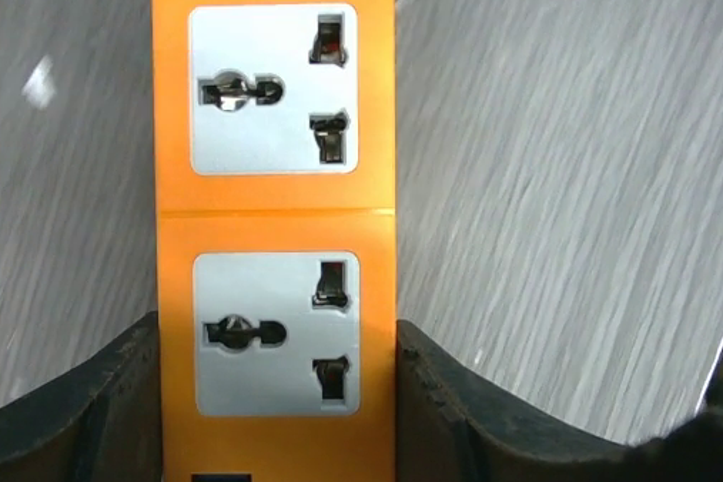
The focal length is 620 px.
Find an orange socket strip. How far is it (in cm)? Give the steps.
Pixel: (275, 221)
Opposite edges: (158, 265), (396, 264)
Size in the image = √((396 − 158)² + (265 − 264)²) = 238 px
True size ≈ 4.8 cm
Depth = focal length × true size / size in the image = 620 × 4.8 / 238 = 12.5 cm
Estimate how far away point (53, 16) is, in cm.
16.2
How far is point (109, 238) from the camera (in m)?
0.164
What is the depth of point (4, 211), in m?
0.166
